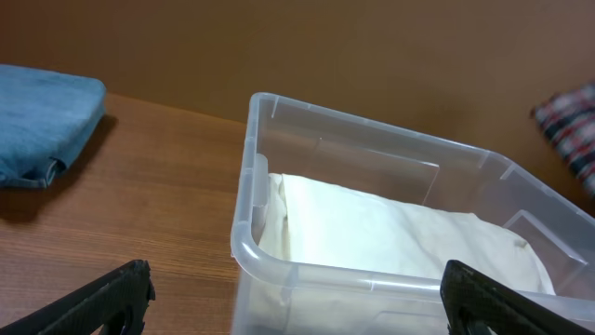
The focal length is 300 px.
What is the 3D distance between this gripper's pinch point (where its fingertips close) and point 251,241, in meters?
0.066

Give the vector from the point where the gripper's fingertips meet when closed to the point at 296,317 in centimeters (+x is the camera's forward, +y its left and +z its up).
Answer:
(9.9, 0.1, -6.3)

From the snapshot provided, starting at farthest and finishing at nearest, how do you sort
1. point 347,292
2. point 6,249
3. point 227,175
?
point 227,175, point 6,249, point 347,292

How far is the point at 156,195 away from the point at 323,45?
375 millimetres

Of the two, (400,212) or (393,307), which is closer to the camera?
(393,307)

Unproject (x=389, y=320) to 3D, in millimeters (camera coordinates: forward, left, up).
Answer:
(191, -57, -97)

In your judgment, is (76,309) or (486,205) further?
(486,205)

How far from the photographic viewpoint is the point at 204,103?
0.577 metres

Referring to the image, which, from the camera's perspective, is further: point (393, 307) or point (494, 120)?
point (494, 120)

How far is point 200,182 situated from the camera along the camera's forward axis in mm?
407

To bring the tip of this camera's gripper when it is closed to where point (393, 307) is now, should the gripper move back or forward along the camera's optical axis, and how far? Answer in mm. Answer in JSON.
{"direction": "forward", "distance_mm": 83}

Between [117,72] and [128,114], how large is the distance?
91mm

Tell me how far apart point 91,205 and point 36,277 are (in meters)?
0.095

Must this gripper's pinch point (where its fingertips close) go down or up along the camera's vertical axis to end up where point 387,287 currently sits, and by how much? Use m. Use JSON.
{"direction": "down", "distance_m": 0.030}

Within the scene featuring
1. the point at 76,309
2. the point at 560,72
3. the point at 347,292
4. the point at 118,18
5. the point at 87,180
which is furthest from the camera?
the point at 560,72

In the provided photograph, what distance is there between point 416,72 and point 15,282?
2.058 feet

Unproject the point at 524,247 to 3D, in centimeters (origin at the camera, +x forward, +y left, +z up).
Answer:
(37.0, -27.9, -9.8)

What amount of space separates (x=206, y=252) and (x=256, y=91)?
1.146 ft

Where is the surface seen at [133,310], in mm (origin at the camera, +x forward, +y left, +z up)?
(86, 48, -41)

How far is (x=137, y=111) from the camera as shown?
0.525 metres

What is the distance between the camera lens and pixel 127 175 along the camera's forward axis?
37.9 cm

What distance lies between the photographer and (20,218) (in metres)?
0.283

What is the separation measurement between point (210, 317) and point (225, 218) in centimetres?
12.8

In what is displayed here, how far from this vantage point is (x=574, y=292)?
0.319 meters

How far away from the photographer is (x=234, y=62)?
539 mm

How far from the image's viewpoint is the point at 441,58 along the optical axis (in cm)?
56.7

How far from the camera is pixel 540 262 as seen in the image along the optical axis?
13.82 inches
